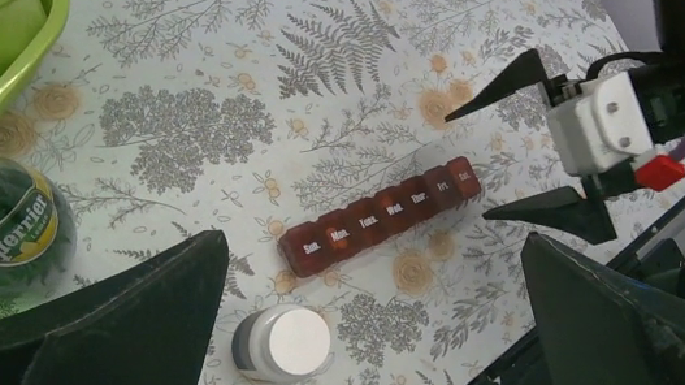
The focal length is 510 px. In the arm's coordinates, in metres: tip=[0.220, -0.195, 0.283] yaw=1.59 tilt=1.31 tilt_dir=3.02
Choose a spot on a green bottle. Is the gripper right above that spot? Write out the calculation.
Green bottle: at (24, 223)
Spot straight below the gripper: (207, 333)
Offset right in the image ≈ -0.107 m
Offset up in the image ≈ 0.029 m
Image right, in the arm's axes = (cos(yaw), sin(yaw)) = (cos(1.59), sin(1.59)) = (-0.019, 1.000)
Image up, in the arm's axes = (-sin(yaw), cos(yaw)) = (-1.000, -0.019)
Move = offset right · image right + offset up · image up = -0.107 · (-0.019, 1.000) + 0.029 · (-1.000, -0.019) = (-0.027, -0.108) m
New position = tip + move = (0.220, -0.195) + (-0.027, -0.108) = (0.193, -0.303) m
Distance to move = √((-0.027)² + (-0.108)²) = 0.111 m
Lined up (within 0.02 m)? 0.111 ≥ 0.02, so no
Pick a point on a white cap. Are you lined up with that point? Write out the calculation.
White cap: at (299, 334)
Spot straight below the gripper: (207, 333)
Offset right in the image ≈ 0.039 m
Offset up in the image ≈ -0.007 m
Image right, in the arm's axes = (cos(yaw), sin(yaw)) = (cos(1.59), sin(1.59)) = (-0.019, 1.000)
Image up, in the arm's axes = (-sin(yaw), cos(yaw)) = (-1.000, -0.019)
Move = offset right · image right + offset up · image up = 0.039 · (-0.019, 1.000) + (-0.007) · (-1.000, -0.019) = (0.006, 0.039) m
New position = tip + move = (0.220, -0.195) + (0.006, 0.039) = (0.226, -0.156) m
Distance to move = √(0.006² + 0.039²) = 0.039 m
Lined up (within 0.02 m)? 0.039 ≥ 0.02, so no
